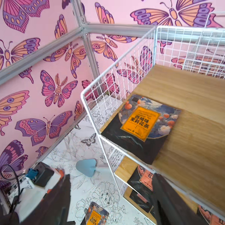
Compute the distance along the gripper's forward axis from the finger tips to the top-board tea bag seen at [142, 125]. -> The top-board tea bag seen at [142, 125]: 0.085 m.
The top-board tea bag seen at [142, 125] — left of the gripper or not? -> No.
